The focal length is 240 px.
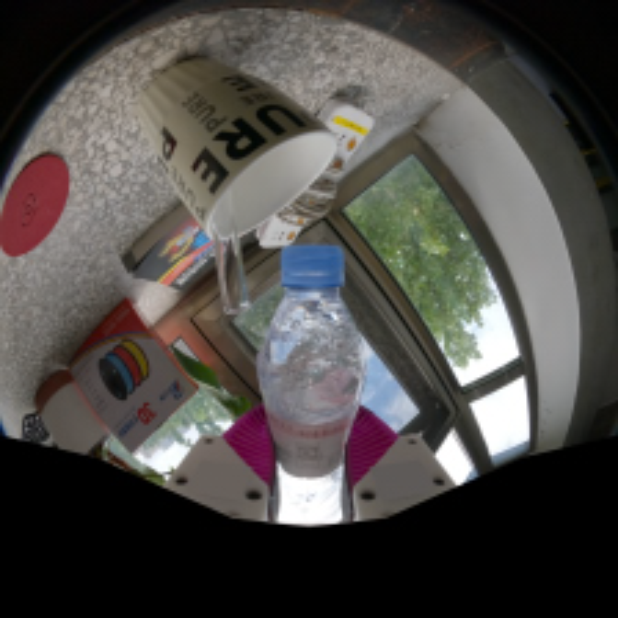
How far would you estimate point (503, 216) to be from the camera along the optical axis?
57.5 cm

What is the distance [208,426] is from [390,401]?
668mm

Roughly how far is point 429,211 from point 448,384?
742 mm

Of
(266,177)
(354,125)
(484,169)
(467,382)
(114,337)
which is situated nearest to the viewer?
(266,177)

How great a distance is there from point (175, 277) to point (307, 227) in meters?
0.477

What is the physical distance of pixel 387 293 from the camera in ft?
2.744

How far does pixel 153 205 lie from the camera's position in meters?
0.213

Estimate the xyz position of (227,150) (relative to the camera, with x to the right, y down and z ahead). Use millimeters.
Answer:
(-33, -63, 77)

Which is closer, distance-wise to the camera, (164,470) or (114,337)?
(114,337)

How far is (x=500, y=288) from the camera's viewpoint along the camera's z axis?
0.720m

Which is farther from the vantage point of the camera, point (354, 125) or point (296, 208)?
point (296, 208)

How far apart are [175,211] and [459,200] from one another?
84.1 centimetres

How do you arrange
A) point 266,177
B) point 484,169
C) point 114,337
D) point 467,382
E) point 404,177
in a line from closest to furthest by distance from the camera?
point 266,177 → point 114,337 → point 484,169 → point 404,177 → point 467,382

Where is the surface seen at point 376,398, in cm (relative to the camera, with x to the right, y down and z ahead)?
(25.1, 33.8, 83.5)

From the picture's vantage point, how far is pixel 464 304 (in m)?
0.829

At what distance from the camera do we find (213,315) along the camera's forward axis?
0.622 metres

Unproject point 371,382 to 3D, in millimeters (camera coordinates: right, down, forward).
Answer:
(226, 271, 838)

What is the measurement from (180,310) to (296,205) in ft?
1.441

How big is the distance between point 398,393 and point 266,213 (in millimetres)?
910

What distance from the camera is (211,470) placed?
2.91 inches

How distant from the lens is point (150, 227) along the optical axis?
0.803ft

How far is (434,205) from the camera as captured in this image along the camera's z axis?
0.715 m
